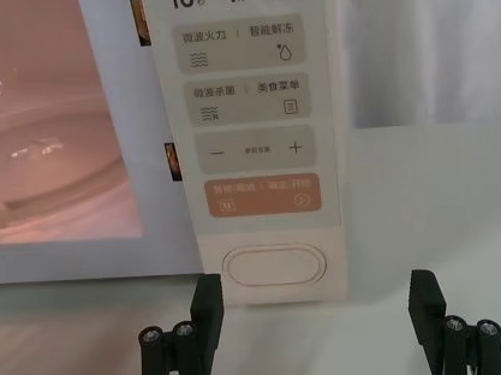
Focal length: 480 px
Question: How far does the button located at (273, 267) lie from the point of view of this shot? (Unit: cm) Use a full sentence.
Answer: Relative to the camera, the button located at (273, 267) sits at a depth of 26.5cm.

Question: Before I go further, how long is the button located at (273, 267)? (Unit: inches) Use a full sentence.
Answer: A ruler laid along the button located at (273, 267) would read about 2.3in.

